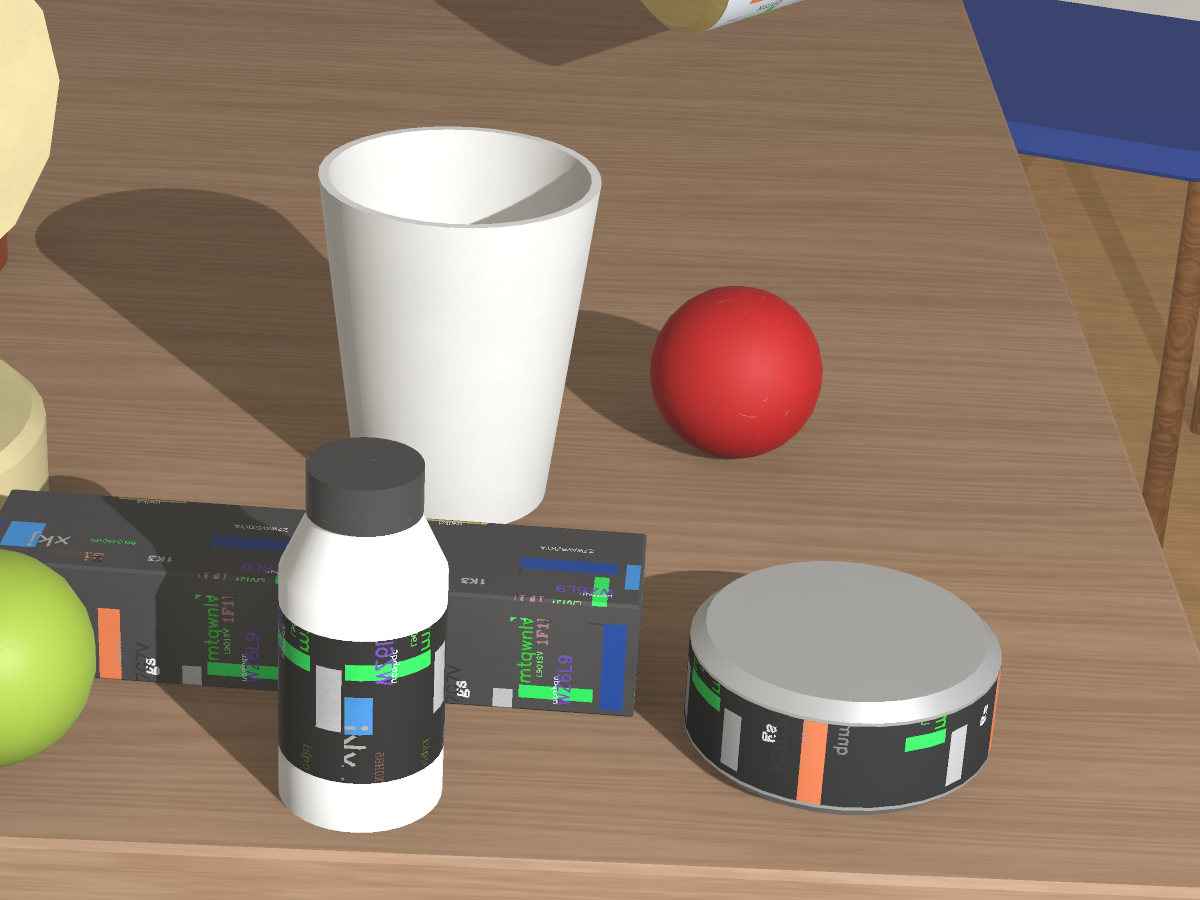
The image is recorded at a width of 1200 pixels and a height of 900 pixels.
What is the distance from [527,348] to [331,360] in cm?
15.5

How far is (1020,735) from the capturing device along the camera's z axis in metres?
0.81

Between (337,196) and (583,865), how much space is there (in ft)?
0.75

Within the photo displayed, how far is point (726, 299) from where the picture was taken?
0.93 metres

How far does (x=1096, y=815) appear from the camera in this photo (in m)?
0.77

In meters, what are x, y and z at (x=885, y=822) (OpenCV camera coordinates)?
(0.076, 0.099, 0.762)

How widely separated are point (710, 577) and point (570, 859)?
16.0 centimetres

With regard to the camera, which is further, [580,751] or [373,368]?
[373,368]

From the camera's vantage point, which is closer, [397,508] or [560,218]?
[397,508]

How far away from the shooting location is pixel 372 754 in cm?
73.5

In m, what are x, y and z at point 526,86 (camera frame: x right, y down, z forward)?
(-0.033, -0.162, 1.278)

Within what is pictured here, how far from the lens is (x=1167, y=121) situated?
274.1 cm

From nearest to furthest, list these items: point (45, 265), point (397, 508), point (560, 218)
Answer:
point (397, 508)
point (560, 218)
point (45, 265)

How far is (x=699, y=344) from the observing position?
0.92 meters

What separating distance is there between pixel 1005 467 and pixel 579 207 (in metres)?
0.19

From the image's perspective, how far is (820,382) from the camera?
0.94 metres

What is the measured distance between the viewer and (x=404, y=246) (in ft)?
2.77
